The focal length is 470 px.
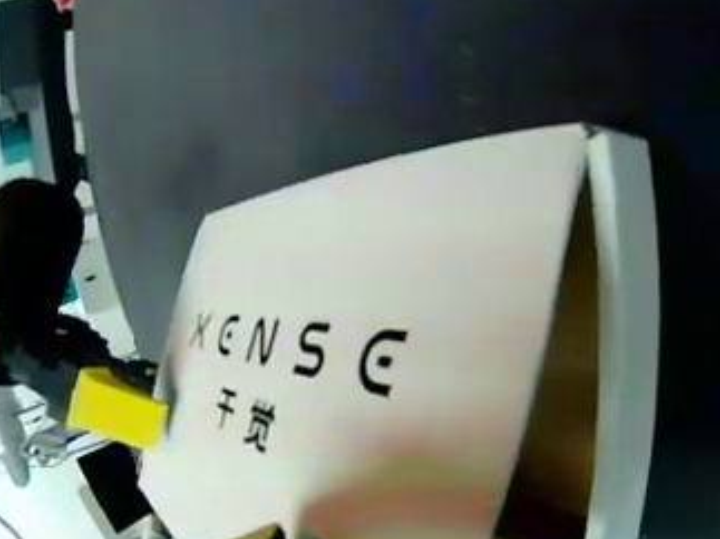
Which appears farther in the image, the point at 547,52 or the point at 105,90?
the point at 105,90

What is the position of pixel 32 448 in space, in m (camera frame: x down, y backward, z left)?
(0.598, -1.313, 1.215)

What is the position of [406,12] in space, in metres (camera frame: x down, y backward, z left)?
(-0.099, -0.159, -0.017)

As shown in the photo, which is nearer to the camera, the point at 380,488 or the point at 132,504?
the point at 380,488

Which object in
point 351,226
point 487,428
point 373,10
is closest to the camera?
point 487,428

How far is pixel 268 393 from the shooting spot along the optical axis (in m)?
0.131

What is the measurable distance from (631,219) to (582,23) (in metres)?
0.065

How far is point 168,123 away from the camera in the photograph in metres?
0.351

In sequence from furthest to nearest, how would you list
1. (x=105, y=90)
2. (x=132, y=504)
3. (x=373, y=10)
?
(x=132, y=504), (x=105, y=90), (x=373, y=10)

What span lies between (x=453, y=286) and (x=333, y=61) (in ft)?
0.470

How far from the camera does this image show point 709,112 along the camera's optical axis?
9.3 centimetres

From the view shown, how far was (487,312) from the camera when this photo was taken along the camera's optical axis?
0.283 feet

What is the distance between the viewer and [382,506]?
0.278 ft

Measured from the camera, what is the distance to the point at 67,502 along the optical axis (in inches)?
95.43

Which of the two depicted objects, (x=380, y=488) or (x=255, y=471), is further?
(x=255, y=471)

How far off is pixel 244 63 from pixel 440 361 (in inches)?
8.87

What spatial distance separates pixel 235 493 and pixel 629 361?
0.118 meters

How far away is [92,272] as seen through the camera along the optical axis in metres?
2.511

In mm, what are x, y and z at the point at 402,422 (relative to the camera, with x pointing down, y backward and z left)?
(30, -90, -9)

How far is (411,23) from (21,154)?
90.27 inches

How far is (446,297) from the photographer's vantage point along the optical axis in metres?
0.095

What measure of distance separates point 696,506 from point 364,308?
130 millimetres

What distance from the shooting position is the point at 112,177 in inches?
21.15
